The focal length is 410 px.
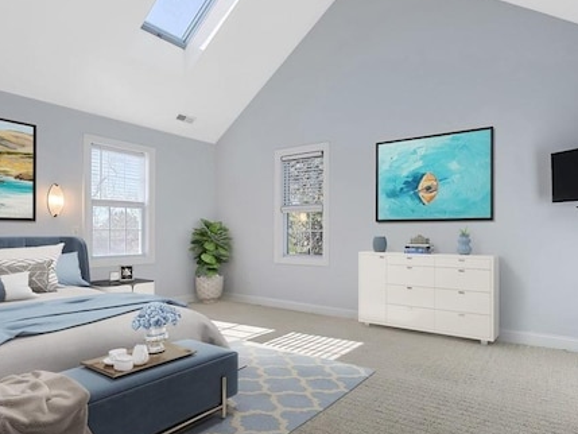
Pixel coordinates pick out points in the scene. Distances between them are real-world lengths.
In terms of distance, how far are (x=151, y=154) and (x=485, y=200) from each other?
446cm

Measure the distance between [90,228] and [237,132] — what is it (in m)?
2.60

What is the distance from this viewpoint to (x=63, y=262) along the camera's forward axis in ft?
14.1

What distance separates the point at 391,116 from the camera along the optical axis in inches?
197

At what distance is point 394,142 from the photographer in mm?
4936

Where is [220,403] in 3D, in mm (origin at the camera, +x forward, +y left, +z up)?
(2404, 400, -1105)

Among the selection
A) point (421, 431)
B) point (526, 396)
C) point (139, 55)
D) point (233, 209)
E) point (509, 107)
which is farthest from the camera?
point (233, 209)

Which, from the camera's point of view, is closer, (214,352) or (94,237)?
(214,352)

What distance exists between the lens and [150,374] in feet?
6.76

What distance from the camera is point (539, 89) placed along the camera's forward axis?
396cm

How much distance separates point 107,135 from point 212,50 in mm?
1746

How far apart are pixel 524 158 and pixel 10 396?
4.40 meters

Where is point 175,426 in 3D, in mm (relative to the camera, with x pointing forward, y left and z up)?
(2160, 593, -1109)

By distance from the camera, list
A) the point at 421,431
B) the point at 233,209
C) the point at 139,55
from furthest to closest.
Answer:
1. the point at 233,209
2. the point at 139,55
3. the point at 421,431

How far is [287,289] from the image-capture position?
19.5 feet

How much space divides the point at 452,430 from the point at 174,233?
16.1ft

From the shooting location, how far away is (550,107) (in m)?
3.89

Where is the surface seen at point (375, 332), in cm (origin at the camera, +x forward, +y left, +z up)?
(449, -98, -130)

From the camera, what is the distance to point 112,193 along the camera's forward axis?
563 cm

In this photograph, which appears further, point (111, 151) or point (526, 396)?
point (111, 151)

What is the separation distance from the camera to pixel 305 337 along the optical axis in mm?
4303

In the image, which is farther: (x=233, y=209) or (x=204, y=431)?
(x=233, y=209)

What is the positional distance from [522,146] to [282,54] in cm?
350
